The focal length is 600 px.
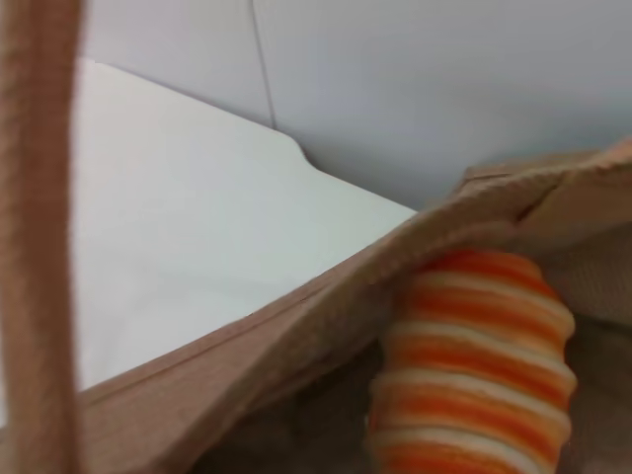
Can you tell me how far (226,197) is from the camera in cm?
46.4

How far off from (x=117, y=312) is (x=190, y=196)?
0.115 metres

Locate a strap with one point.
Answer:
(39,248)

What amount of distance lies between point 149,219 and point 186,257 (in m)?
0.054

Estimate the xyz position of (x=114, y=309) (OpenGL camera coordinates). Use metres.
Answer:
(-0.138, -0.047, -0.397)

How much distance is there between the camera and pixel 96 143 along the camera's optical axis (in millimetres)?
535

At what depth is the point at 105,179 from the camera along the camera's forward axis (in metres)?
0.496

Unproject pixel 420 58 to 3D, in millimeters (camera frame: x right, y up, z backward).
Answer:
(60, 110, -367)

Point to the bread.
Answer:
(474, 366)

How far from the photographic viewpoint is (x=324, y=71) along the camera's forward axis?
423mm

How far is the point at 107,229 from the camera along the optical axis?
17.79 inches

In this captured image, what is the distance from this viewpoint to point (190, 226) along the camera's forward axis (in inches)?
17.55

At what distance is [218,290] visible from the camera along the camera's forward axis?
0.398 metres

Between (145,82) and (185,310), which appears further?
(145,82)

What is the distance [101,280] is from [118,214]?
2.62 inches

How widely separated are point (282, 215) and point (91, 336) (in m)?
0.154

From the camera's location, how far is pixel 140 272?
41.8 cm
